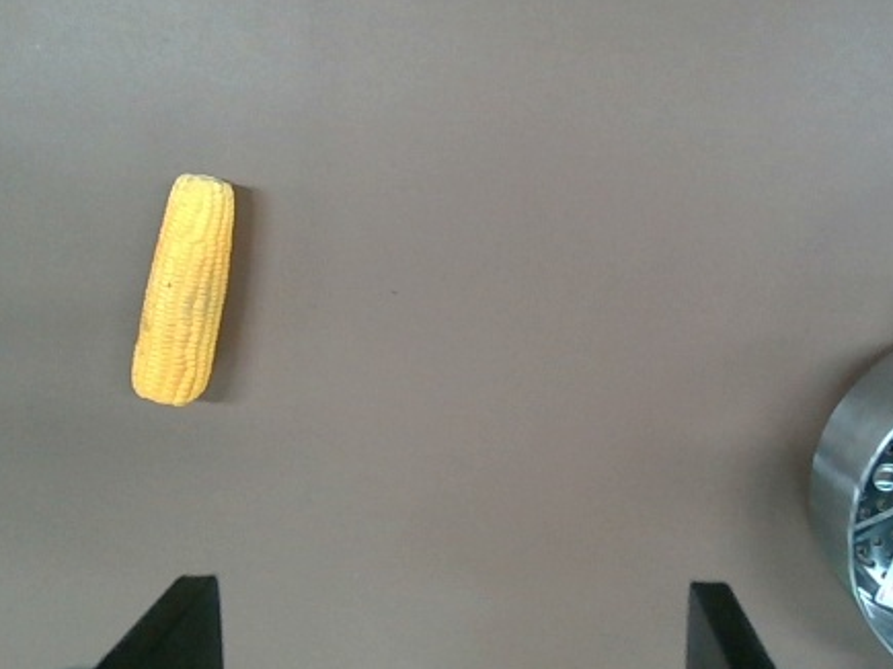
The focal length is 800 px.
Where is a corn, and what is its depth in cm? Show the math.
Location: (191, 257)
Endpoints: (165, 402), (207, 178)
Span in the image = sqrt((207 - 165)^2 + (402 - 178)^2) = 228 px
True span ≈ 14.9 cm
Depth = focal length * true span / span in the image = 800 * 14.9 / 228 = 52.3 cm
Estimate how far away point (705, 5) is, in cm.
50.3
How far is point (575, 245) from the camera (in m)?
0.54
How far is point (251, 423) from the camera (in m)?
0.57
